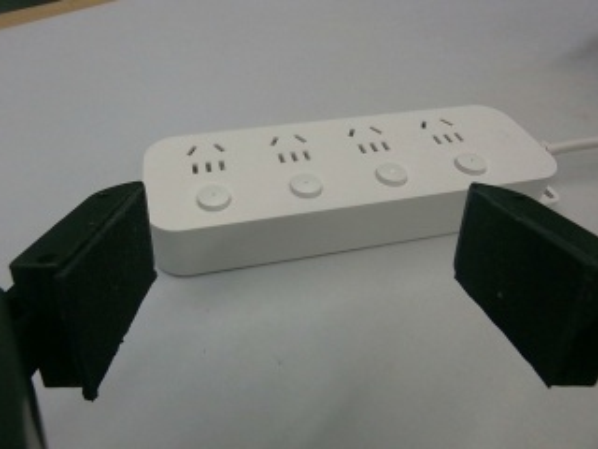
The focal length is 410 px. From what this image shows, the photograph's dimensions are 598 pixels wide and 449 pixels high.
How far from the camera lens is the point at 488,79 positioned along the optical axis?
33.5cm

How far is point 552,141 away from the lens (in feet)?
0.911

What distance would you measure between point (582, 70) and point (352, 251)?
29.6 centimetres

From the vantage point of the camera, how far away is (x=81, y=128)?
0.876 feet

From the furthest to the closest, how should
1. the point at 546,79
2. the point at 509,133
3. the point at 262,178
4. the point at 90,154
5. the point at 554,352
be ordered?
the point at 546,79 > the point at 90,154 > the point at 509,133 > the point at 262,178 > the point at 554,352

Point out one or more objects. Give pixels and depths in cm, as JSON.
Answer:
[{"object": "strip", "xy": [344, 180], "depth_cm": 19.4}]

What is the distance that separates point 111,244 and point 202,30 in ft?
1.202

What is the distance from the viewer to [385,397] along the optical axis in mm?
154

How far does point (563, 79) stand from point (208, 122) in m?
0.289

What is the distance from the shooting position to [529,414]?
0.152 m

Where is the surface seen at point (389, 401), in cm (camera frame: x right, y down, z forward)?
(3.3, 6.6, 15.2)

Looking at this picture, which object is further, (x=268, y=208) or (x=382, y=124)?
(x=382, y=124)

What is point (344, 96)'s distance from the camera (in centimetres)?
30.8

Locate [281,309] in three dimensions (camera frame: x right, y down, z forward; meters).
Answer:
(-0.008, 0.037, 0.178)

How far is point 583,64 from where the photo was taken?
14.19 inches

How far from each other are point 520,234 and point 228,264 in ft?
0.421

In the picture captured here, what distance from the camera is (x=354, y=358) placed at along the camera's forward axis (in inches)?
6.45

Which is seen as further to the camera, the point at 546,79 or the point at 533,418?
the point at 546,79
